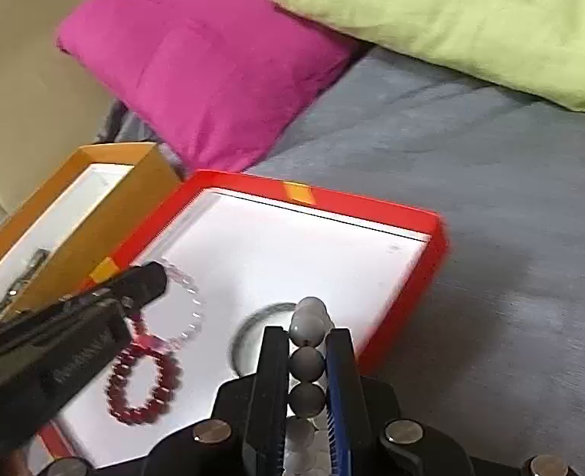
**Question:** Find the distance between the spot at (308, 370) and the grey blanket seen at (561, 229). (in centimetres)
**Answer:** 24.2 centimetres

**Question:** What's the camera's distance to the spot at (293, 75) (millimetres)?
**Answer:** 498 millimetres

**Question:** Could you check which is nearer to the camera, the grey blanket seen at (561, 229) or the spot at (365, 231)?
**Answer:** the grey blanket seen at (561, 229)

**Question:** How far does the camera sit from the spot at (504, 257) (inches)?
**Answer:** 11.1 inches

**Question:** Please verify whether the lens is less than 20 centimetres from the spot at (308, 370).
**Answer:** yes

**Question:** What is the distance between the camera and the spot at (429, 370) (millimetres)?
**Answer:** 248 millimetres

